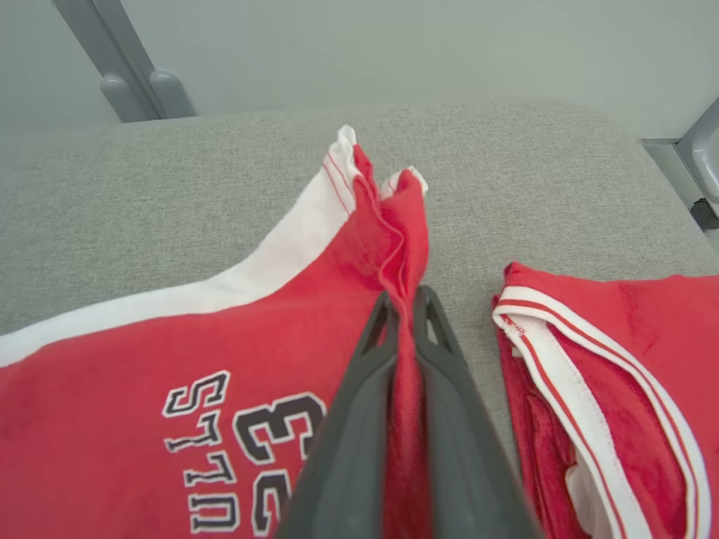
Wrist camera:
lens-to-spot at pixel <93, 67> distance (mm) = 518
dist the spot at pixel <233, 235> to the spot at pixel <582, 40> (mm) = 595
the spot at pixel <168, 65> camera depth (mm) = 526
additional distance the spot at pixel <464, 127> beyond the spot at pixel <684, 464> (mm) = 154
